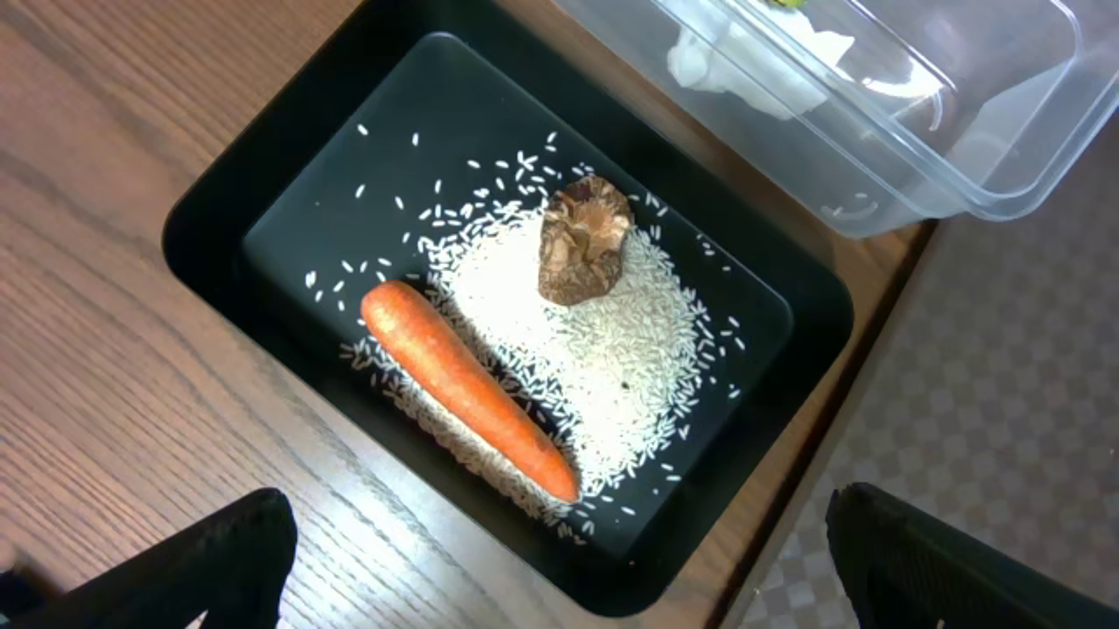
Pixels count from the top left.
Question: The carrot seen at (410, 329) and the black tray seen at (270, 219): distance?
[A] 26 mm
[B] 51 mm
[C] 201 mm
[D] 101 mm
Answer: D

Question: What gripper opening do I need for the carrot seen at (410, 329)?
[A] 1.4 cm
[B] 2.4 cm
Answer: B

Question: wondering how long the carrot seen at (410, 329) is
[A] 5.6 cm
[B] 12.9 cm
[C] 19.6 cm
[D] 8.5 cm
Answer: B

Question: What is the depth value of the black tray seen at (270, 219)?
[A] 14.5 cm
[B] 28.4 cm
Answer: B

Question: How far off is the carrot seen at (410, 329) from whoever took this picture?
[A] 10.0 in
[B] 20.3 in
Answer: A

